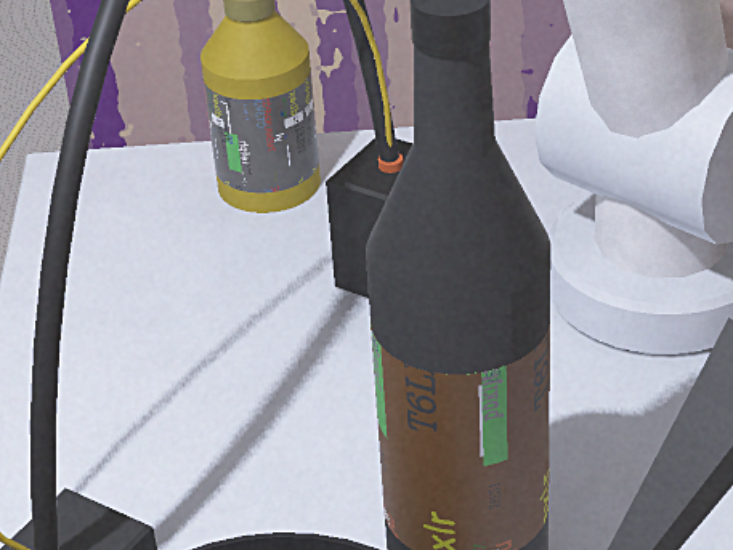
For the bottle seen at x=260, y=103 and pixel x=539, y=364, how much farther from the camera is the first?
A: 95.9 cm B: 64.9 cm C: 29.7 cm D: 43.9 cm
C
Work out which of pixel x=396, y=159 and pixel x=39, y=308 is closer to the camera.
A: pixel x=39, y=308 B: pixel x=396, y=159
A
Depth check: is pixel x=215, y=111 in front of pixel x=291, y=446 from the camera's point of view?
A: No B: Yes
A
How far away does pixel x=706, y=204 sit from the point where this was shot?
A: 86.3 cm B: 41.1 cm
A
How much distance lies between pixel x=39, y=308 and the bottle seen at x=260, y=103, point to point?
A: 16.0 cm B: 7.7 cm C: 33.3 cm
C
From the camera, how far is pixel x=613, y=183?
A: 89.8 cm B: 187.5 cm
A
